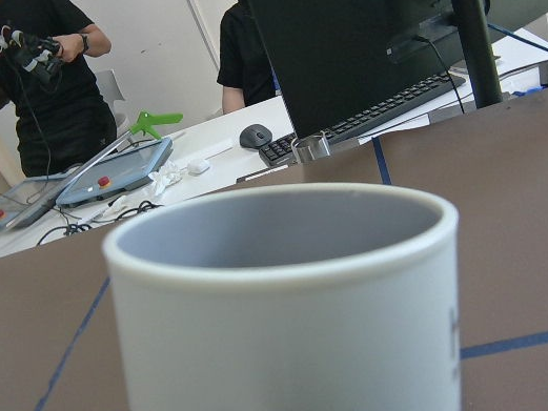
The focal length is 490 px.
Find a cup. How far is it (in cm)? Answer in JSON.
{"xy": [288, 301], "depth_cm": 10.2}
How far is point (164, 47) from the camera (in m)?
2.663
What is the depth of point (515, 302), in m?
0.389
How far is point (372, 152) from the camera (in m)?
0.700
